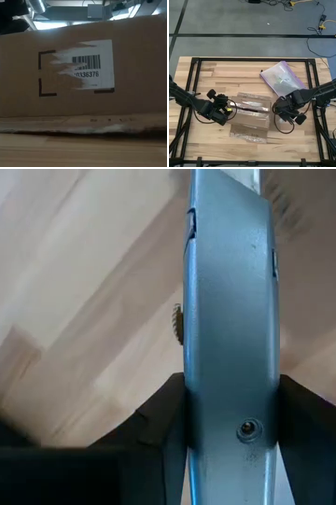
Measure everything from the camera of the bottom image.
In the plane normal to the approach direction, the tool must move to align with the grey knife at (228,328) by 0.3 cm left and 2.5 cm up.
